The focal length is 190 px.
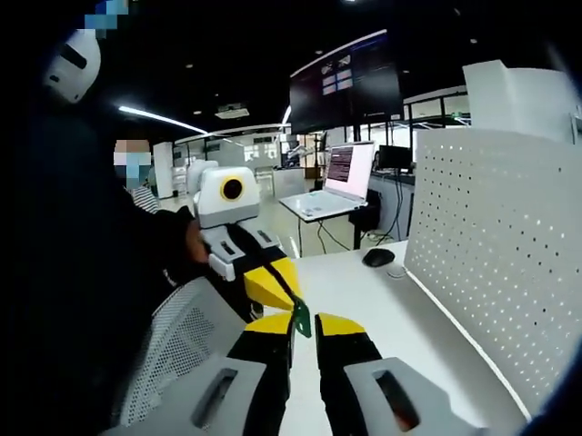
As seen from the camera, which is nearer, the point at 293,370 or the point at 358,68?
the point at 293,370

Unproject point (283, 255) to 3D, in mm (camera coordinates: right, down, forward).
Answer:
(-18, 32, 183)

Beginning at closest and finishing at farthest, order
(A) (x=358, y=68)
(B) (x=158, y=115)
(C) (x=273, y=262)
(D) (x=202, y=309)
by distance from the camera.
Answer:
(C) (x=273, y=262) < (D) (x=202, y=309) < (A) (x=358, y=68) < (B) (x=158, y=115)

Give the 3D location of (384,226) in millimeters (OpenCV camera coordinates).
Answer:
(1132, 52, 2477)

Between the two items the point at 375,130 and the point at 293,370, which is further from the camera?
the point at 375,130

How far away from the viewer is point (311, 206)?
742 mm

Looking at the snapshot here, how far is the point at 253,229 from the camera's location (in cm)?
21.2

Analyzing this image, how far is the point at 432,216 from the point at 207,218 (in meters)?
0.421

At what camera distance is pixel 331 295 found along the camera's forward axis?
1.378ft

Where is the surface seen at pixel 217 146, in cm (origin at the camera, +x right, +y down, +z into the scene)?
(-240.7, -219.1, 485.9)

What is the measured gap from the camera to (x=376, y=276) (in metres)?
0.469

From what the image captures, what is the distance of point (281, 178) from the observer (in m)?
4.135

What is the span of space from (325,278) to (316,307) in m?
0.108

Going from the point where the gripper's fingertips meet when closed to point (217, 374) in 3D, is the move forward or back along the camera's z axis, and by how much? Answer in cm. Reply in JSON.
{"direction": "back", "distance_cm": 8.2}

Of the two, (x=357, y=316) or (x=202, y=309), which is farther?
(x=357, y=316)

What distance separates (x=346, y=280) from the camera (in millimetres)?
471

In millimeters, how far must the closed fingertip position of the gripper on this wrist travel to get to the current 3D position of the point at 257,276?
55

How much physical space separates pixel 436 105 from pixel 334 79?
3.817 meters

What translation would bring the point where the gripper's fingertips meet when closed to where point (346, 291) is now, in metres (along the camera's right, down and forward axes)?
(0.095, 0.108, 0.304)

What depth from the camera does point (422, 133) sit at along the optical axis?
34.0 centimetres

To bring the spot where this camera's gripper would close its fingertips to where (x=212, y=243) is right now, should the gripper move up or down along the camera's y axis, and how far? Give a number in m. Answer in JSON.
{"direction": "up", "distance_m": 0.034}

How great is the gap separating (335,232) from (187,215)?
2.575 metres

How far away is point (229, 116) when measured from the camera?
447.2 cm

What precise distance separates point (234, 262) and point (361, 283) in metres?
0.375

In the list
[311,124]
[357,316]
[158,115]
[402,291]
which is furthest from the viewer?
[158,115]

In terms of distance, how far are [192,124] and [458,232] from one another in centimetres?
586.3

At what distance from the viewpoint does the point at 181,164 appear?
469.4cm
